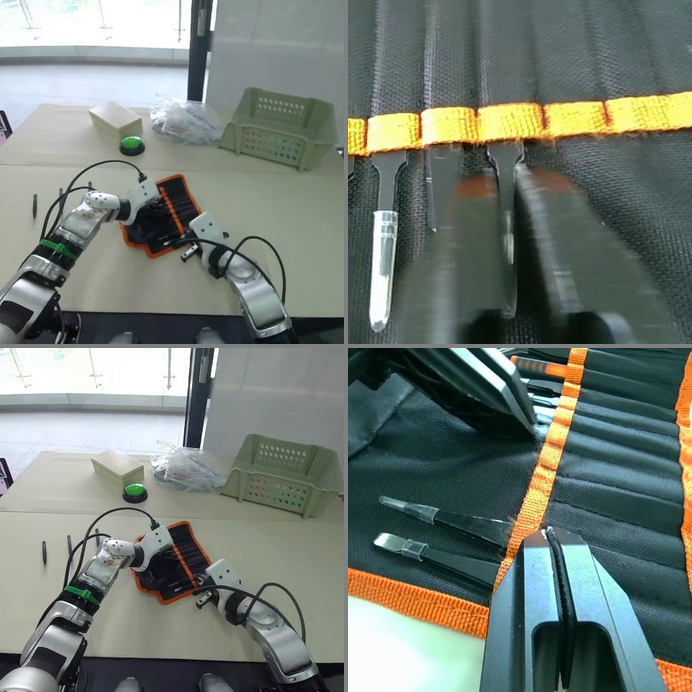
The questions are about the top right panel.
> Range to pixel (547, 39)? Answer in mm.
About 117 mm.
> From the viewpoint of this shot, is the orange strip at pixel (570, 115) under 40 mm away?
nope
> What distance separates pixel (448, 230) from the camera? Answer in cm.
Roughly 7.0 cm from the viewpoint.
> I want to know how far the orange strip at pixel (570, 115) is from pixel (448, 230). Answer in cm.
Approximately 5.1 cm.
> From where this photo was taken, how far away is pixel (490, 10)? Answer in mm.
Roughly 120 mm from the viewpoint.
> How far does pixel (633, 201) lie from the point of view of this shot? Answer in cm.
Its depth is about 9.9 cm.
